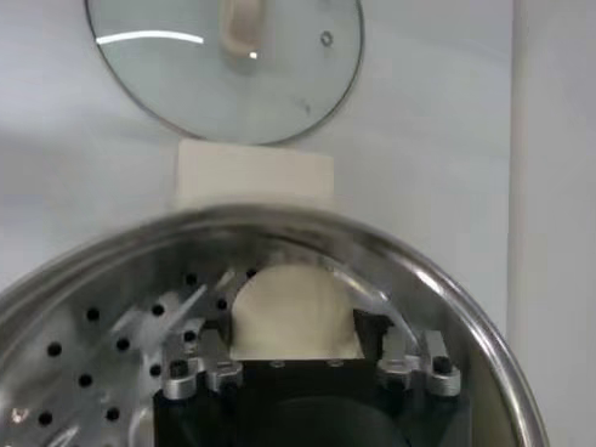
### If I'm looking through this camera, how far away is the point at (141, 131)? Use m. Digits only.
0.371

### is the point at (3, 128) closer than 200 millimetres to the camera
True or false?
false

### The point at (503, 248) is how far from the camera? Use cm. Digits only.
45.5

